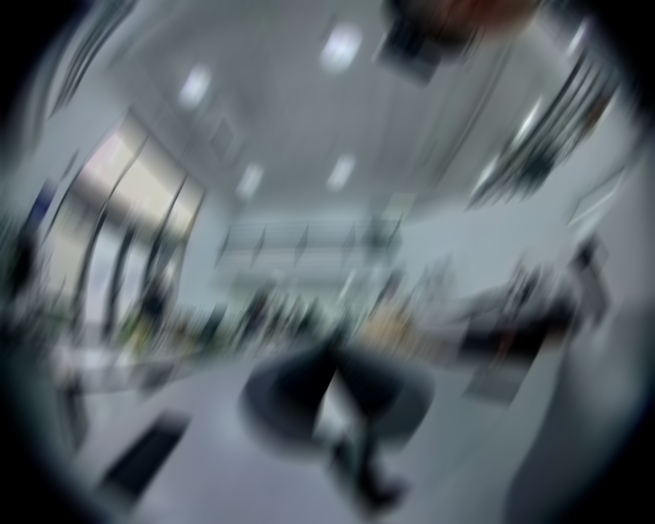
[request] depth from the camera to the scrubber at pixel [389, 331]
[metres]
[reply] approximately 0.15 m
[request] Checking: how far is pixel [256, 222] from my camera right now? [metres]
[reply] approximately 5.23 m
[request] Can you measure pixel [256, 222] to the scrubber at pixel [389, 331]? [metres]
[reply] approximately 5.93 m
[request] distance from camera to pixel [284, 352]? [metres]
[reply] approximately 0.07 m
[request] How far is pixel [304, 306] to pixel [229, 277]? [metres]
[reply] approximately 3.24 m
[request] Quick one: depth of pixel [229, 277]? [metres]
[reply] approximately 5.22 m
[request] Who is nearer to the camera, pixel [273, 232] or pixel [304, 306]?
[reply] pixel [273, 232]
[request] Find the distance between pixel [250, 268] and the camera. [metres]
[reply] approximately 4.56 m
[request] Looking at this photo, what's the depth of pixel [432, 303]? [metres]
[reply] approximately 2.50 m
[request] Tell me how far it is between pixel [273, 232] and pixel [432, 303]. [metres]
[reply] approximately 4.92 m
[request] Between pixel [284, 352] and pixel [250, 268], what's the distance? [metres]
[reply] approximately 5.14 m
